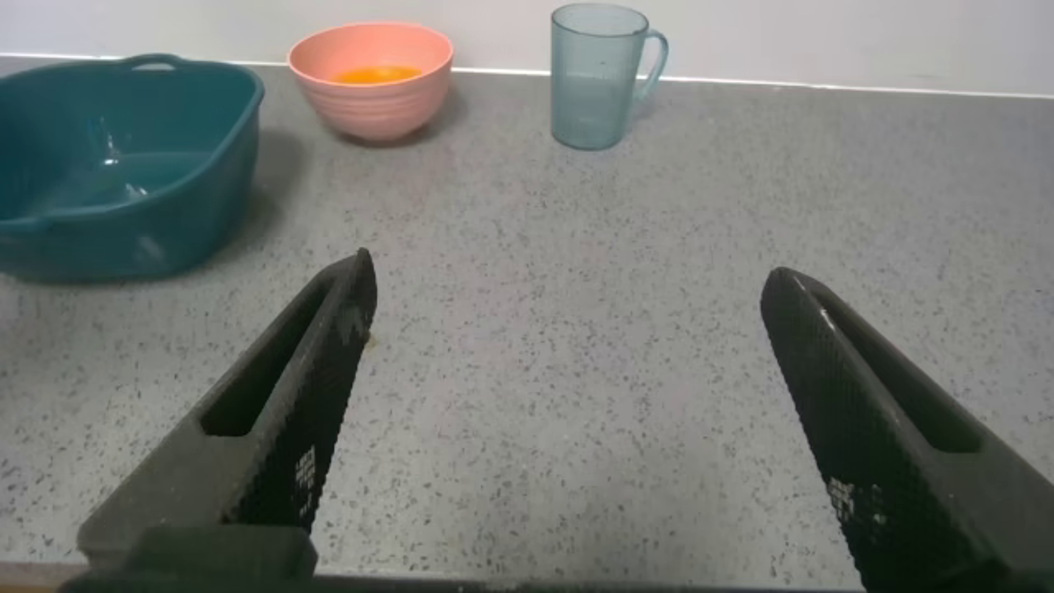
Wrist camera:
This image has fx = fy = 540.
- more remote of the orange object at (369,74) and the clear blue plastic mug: the orange object
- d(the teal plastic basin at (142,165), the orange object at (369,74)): 9 inches
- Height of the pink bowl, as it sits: 3 inches
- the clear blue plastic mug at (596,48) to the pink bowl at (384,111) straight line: 7 inches
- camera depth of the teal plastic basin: 18 inches
